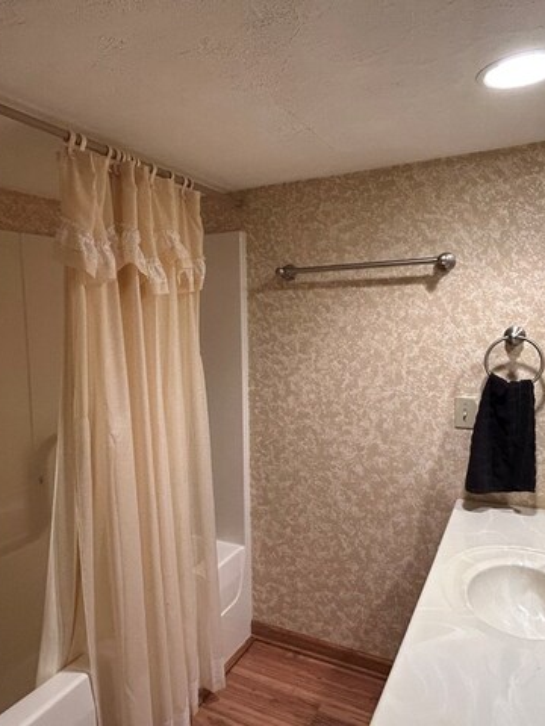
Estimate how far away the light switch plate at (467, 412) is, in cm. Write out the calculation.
Endpoints: (465, 395), (465, 430)
True span ≈ 13.2 cm
Span in the image = 430 - 395 = 35 px
Focal length ≈ 500 px
Depth = focal length * true span / span in the image = 500 * 13.2 / 35 = 188.6 cm
